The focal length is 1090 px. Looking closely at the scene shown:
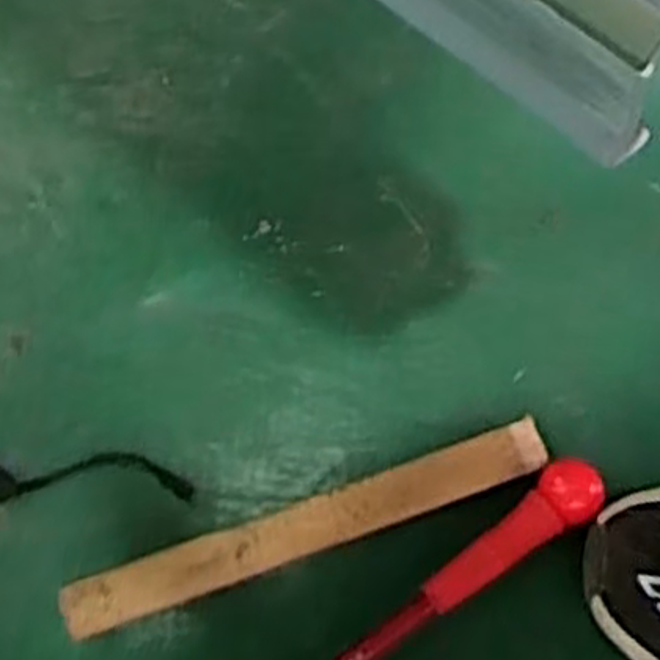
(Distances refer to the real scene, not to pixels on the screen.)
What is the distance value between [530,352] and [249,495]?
19.1 cm

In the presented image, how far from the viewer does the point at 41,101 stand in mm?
666

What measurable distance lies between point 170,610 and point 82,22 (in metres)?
0.366

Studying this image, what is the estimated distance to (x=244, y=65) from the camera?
0.688m

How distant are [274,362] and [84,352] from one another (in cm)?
11.3

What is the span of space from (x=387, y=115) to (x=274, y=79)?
0.076 m

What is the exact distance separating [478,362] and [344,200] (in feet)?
0.420

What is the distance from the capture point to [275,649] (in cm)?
62.2

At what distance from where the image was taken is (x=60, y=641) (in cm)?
58.3

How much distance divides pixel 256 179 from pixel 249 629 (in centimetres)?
26.7

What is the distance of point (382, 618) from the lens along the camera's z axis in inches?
23.76

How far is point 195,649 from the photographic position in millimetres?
643

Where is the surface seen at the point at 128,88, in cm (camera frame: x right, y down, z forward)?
(-12.8, -15.3, 67.4)

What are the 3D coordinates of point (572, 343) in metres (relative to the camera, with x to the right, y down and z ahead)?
(0.146, 0.007, 0.673)

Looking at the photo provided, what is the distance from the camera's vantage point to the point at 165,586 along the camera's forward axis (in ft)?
1.945

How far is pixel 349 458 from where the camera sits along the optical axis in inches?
25.27

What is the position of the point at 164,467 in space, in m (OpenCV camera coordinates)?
(-0.096, 0.079, 0.631)

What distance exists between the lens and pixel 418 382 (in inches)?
25.96
